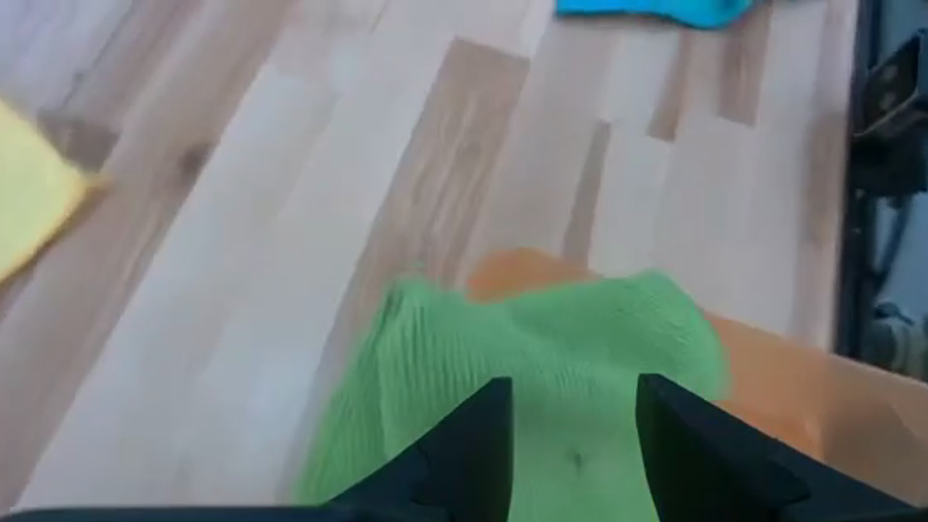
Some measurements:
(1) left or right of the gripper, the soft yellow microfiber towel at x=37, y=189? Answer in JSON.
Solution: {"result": "left"}
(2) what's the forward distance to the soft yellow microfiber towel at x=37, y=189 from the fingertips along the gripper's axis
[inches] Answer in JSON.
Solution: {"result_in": 5.8}
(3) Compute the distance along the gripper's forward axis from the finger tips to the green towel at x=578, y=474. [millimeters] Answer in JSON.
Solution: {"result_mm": 34}
